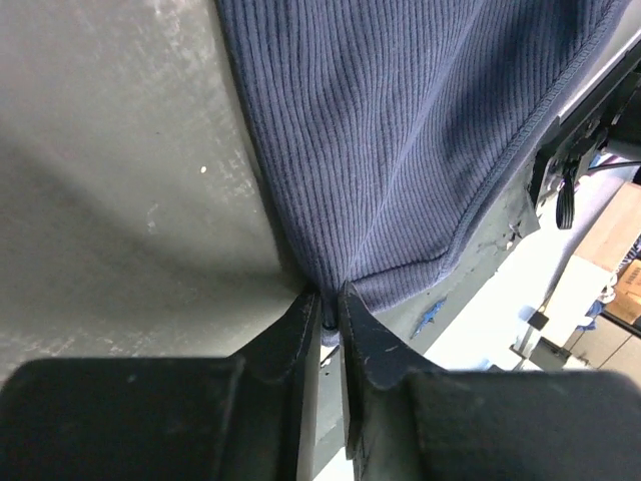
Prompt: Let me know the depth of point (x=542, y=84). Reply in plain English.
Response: Somewhere near 0.136 m.

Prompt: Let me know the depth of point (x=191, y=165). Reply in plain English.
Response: Somewhere near 0.087 m.

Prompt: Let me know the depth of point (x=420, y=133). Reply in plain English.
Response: Somewhere near 0.133 m.

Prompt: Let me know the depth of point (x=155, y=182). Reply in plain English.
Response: Somewhere near 0.083 m.

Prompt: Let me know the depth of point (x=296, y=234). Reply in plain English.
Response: Somewhere near 0.114 m.

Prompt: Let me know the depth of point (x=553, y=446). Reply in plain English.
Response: Somewhere near 0.030 m.

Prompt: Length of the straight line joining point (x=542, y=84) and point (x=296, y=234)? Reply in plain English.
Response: Estimated: 0.103 m.

